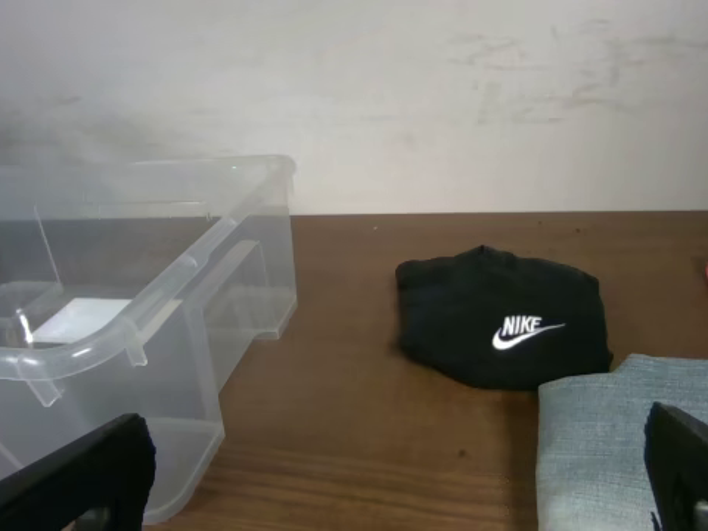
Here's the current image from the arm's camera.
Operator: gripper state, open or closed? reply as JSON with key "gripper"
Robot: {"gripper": "open"}
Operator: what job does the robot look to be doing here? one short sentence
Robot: It looks like it's putting folded fabric items into a clear plastic bin.
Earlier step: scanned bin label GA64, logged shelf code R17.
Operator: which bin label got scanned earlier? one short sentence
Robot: The scanned bin label was GA64.
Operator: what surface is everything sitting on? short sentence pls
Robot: Everything is sitting on a brown wood-look surface against a wall.
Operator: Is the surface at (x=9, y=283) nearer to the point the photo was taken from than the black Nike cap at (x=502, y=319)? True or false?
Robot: False.
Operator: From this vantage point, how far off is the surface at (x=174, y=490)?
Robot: 10.9 in.
